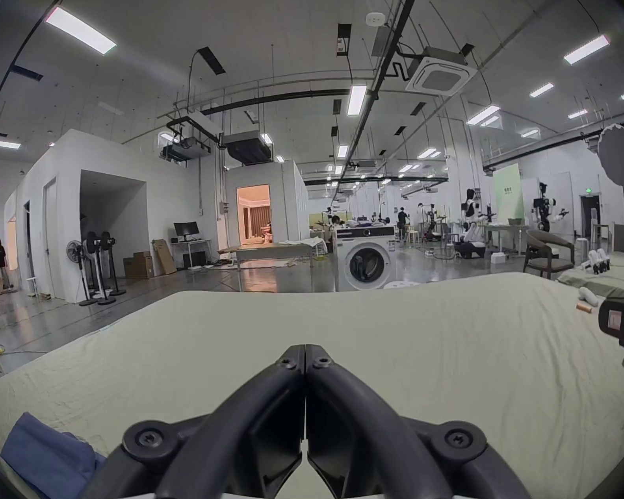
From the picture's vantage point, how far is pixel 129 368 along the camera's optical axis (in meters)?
0.38

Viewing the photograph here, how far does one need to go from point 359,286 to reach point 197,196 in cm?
612.8

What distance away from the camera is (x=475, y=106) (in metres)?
5.81

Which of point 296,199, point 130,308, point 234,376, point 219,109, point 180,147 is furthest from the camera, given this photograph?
point 296,199

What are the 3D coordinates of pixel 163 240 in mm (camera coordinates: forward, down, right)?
(4901, -245, -3805)

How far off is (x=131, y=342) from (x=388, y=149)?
10064mm

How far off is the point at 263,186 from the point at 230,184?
1.15m

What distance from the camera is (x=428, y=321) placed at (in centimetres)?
61.4

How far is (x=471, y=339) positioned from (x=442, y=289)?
0.48 metres

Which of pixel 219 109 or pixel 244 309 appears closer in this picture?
pixel 244 309

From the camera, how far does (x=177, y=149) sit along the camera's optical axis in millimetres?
5093

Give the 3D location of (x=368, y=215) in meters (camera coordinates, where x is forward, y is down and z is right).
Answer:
(7.999, -1.258, 2.067)

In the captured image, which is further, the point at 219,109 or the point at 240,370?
the point at 219,109

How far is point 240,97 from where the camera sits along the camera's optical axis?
567.2cm

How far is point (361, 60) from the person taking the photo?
4464 millimetres

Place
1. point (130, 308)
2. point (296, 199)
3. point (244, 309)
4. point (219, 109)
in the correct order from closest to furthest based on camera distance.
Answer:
point (244, 309), point (130, 308), point (219, 109), point (296, 199)

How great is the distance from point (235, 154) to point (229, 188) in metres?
1.45

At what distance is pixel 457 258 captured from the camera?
4.54m

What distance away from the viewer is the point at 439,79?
265.7cm

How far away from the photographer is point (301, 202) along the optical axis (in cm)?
769.4

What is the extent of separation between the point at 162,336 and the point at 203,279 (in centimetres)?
415.3

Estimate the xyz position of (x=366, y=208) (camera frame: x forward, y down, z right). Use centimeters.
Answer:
(802.0, -152.6, 203.5)

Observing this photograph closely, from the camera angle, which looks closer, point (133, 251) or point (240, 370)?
point (240, 370)
